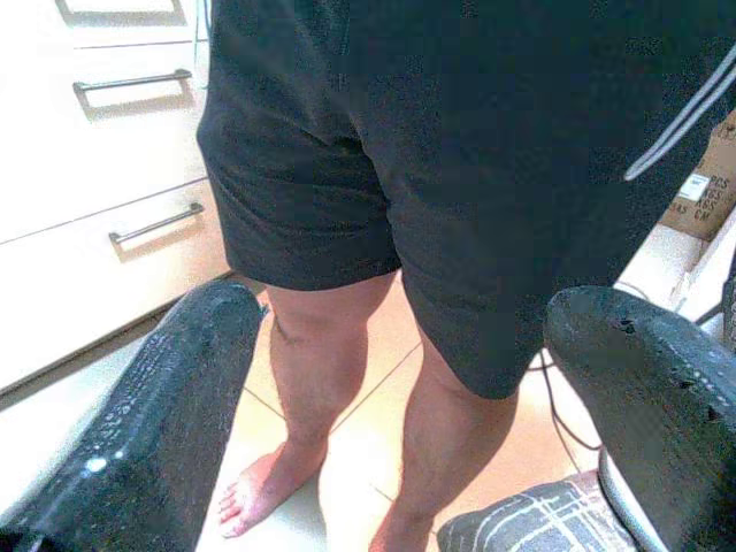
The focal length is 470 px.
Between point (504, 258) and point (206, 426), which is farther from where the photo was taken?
point (504, 258)

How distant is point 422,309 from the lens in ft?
1.119

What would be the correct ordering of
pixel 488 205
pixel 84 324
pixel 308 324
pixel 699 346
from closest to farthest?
pixel 699 346 < pixel 488 205 < pixel 308 324 < pixel 84 324

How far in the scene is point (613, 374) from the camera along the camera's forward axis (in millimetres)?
80

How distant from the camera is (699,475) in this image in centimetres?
6.3

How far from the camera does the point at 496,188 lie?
236 mm

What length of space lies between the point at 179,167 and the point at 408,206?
0.665 metres

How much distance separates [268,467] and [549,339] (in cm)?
72.3

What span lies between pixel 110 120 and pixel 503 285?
2.171ft

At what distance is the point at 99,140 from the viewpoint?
2.267 feet

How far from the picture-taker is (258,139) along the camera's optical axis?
30.7cm

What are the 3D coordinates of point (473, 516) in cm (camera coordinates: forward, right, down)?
(37.2, 8.6, 20.0)

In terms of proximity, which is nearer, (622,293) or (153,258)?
(622,293)

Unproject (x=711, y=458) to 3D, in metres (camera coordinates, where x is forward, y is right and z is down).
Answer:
(0.061, 0.045, 0.025)

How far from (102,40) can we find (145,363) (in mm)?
739

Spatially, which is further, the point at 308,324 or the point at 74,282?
the point at 74,282

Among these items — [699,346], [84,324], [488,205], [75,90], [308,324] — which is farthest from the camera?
[84,324]

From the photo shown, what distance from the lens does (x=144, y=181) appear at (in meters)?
0.775

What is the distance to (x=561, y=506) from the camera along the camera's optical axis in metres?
0.360

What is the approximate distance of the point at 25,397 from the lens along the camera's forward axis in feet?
2.608

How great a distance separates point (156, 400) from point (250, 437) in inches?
32.61

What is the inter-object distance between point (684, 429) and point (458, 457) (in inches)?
18.42

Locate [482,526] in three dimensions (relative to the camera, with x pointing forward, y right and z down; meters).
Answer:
(0.358, 0.090, 0.200)
